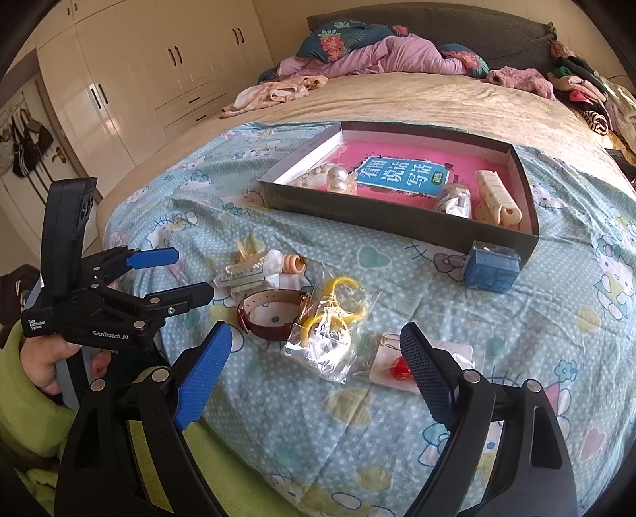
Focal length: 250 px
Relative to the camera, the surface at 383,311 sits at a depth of 18.3 cm.
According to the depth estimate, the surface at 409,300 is 18.3 cm from the camera.
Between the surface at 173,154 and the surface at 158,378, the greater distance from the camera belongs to the surface at 173,154.
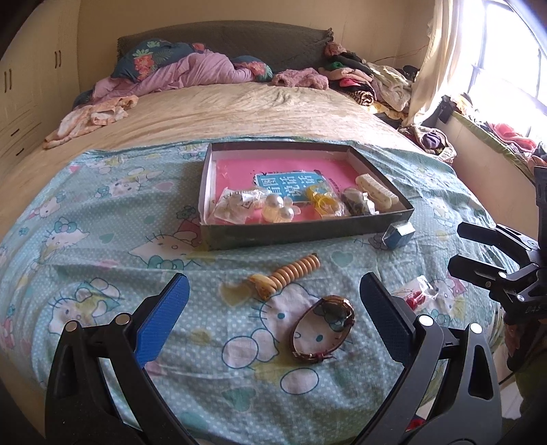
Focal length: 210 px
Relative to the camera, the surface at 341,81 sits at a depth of 141.9 cm.
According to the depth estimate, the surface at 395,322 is 6.8 cm from the camera.
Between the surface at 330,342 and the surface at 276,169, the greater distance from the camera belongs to the surface at 276,169.
